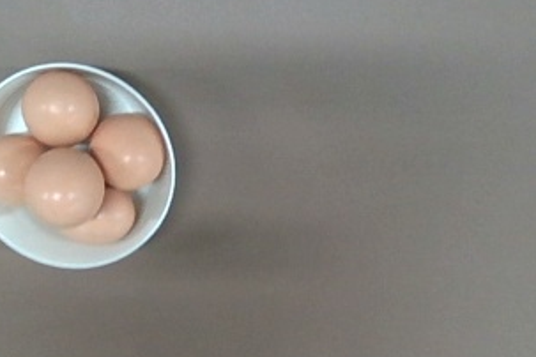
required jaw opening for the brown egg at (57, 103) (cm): 4
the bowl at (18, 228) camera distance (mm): 402
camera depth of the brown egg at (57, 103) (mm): 357
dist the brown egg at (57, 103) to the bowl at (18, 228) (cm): 8
